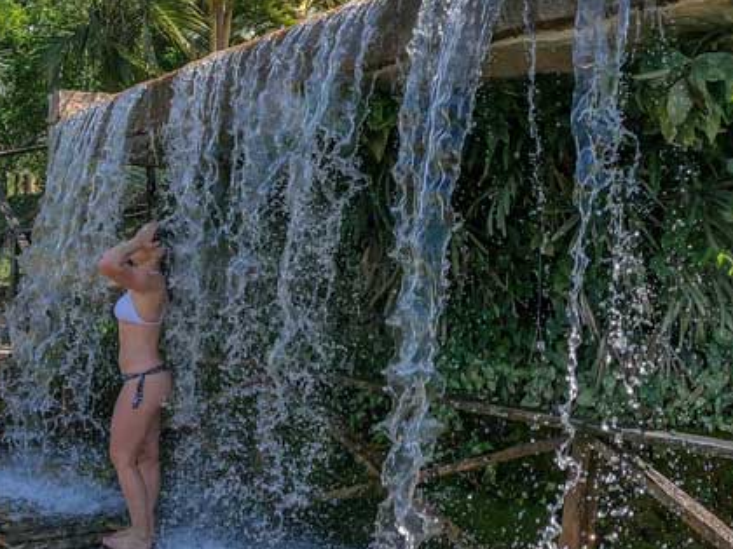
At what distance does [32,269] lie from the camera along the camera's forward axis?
776 cm

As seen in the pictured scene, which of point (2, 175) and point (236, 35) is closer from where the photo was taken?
point (236, 35)

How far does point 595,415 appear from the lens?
14.5 feet

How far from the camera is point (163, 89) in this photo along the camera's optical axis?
6272 millimetres

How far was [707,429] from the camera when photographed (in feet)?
14.6

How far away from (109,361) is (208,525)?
2.19 metres

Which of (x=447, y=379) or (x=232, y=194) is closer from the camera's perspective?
(x=447, y=379)

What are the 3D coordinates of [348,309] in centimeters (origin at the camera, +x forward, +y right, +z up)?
(571, -12, -20)

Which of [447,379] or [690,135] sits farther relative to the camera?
[447,379]

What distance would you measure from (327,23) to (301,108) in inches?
17.4

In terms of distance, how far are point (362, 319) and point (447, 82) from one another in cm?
195

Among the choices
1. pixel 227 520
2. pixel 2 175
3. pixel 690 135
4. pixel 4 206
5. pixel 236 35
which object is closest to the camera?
pixel 690 135

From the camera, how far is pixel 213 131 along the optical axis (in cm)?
571

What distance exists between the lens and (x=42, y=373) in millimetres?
7656

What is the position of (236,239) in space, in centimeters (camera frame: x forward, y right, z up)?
(624, -85, 22)

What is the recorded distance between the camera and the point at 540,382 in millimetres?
4685

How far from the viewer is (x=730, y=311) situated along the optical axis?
4.47 metres

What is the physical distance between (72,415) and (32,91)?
8059mm

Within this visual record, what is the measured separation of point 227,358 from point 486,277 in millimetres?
2115

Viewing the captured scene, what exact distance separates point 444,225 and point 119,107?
10.8 ft

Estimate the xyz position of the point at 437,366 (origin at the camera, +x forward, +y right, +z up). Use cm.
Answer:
(504, 34, -47)

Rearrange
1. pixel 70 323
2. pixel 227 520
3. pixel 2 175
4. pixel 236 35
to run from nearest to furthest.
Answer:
pixel 227 520 → pixel 70 323 → pixel 236 35 → pixel 2 175

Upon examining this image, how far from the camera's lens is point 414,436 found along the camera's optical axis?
4.69 meters
